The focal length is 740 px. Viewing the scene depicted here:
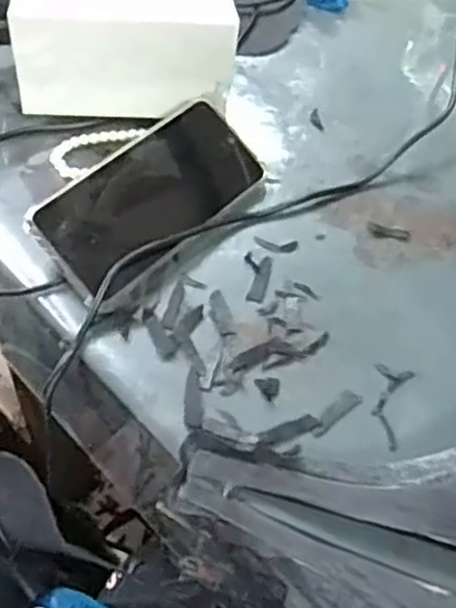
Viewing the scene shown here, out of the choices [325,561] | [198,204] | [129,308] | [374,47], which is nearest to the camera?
[325,561]

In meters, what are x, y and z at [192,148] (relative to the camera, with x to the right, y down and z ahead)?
(-0.025, -0.111, 0.518)

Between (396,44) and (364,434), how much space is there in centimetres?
37.3

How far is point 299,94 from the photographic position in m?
0.596

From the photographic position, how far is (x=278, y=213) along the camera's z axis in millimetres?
522

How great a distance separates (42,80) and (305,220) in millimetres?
220

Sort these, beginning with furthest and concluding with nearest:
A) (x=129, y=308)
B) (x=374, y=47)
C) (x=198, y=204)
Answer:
1. (x=374, y=47)
2. (x=198, y=204)
3. (x=129, y=308)

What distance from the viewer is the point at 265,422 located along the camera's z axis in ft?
1.432

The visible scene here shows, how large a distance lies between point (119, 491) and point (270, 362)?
13.8 centimetres

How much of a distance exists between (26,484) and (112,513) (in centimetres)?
31.8

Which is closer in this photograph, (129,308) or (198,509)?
(198,509)

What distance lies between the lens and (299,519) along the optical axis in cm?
40.7

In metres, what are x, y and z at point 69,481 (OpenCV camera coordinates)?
(-0.109, 0.121, 0.514)

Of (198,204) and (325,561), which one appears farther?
(198,204)

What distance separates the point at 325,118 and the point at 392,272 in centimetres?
14.8

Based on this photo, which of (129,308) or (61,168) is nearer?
(129,308)

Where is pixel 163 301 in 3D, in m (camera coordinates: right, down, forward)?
(-0.042, -0.002, 0.474)

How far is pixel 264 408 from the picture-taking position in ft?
1.449

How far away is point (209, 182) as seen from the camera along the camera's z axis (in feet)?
1.706

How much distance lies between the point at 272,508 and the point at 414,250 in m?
0.217

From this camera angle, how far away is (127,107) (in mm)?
554

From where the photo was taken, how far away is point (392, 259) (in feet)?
1.697

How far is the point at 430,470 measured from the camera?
409 mm
